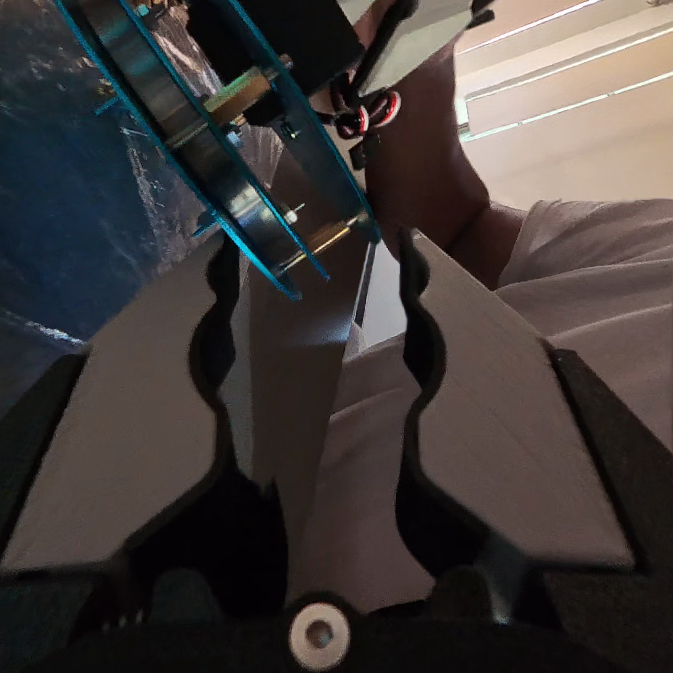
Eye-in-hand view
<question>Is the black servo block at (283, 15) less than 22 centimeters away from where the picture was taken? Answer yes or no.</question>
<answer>yes</answer>
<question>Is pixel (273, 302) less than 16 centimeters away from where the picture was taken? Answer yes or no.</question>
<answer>no</answer>
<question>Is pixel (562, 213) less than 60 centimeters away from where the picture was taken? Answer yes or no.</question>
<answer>yes</answer>
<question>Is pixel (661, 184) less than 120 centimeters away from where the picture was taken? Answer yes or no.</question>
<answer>no</answer>
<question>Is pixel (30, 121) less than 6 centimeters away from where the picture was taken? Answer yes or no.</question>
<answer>no</answer>
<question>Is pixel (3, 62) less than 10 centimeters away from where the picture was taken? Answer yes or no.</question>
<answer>no</answer>
